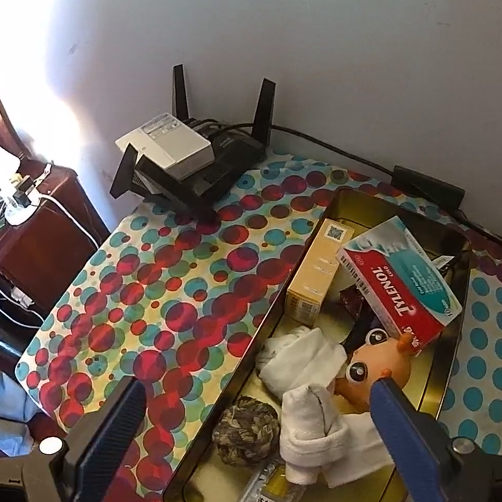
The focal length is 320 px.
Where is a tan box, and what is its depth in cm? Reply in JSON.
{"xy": [309, 285], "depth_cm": 25.5}
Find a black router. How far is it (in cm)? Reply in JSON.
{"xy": [237, 151], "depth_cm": 38.7}
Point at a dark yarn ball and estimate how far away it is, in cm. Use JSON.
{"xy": [246, 435], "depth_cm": 19.7}
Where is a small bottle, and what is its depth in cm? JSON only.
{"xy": [268, 499], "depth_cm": 20.2}
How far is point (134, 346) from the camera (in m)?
0.300
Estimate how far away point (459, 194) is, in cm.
34.0
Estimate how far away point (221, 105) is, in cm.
41.7
